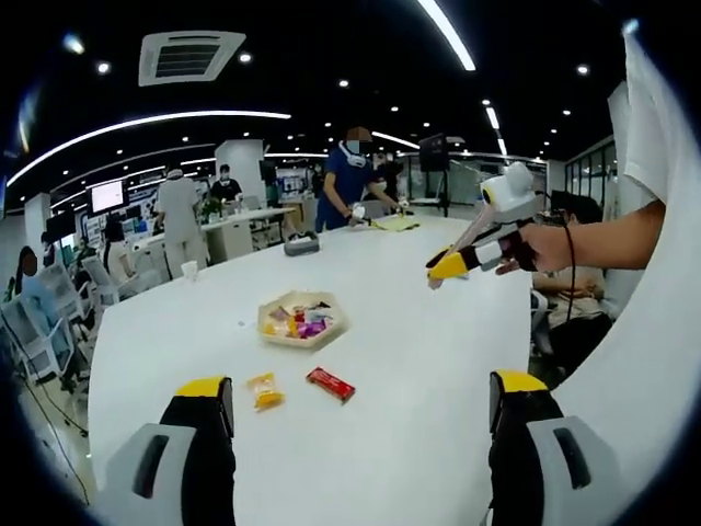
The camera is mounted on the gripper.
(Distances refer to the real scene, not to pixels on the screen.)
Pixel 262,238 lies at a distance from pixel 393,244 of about 3816 millimeters.
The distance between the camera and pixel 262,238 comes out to 4304 millimeters.
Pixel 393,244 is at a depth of 1120 millimeters.
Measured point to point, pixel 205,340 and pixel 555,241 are 687 millimeters apart.
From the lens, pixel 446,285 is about 677 millimeters away.
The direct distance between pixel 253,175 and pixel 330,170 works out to 4628 millimeters.
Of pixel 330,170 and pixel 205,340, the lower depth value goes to pixel 205,340.
